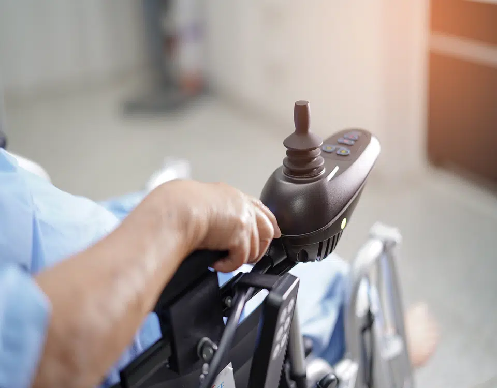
> The joystick controller housing located at x=318, y=188 — how wide is it in reality? Report lengths in centimetres. Format: JSON
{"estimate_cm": 8.0}
> Does the brown rubber joystick stick located at x=303, y=146 stretch wider than 2 cm? Format: JSON
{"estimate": true}
> What is the distance between the camera and the joystick controller housing located at x=318, y=188? Report lengths in centimetres. Format: JSON
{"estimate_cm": 78.6}
> how long the brown rubber joystick stick located at x=303, y=146 is? Report lengths in centimetres. Format: JSON
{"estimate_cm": 6.9}
> distance camera the brown rubber joystick stick located at x=303, y=146
Report lengths in centimetres. Format: JSON
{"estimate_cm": 77.9}
